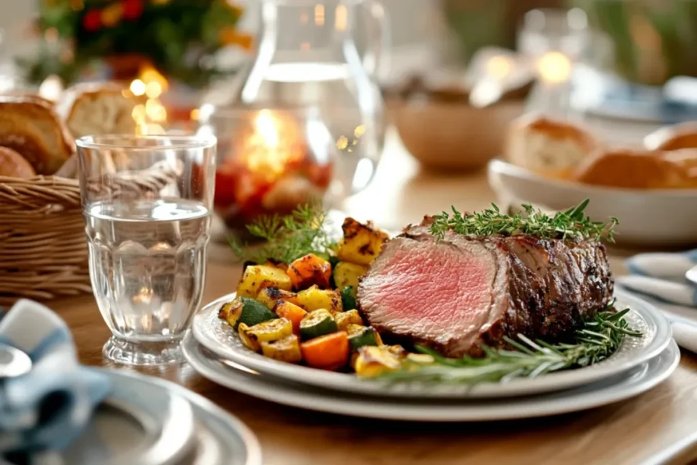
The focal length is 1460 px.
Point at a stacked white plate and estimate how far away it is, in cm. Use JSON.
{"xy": [442, 397], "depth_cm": 77.6}
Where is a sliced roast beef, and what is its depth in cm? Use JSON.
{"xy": [483, 289], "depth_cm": 84.3}
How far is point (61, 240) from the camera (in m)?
0.991
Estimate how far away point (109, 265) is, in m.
0.882
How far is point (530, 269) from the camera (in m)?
0.855
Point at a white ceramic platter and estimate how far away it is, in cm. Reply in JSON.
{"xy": [431, 406], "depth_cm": 77.4}
